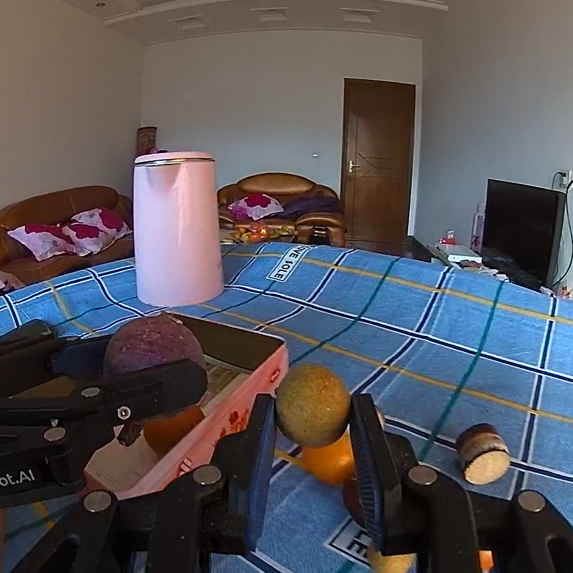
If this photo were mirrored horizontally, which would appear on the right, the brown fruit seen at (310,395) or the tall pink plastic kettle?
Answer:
the tall pink plastic kettle
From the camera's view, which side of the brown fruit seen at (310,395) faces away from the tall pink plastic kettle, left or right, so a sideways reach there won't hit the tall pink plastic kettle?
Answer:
right
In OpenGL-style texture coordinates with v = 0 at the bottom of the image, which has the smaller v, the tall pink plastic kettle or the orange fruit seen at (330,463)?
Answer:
the orange fruit
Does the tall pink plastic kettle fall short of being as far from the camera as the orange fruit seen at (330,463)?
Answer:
no
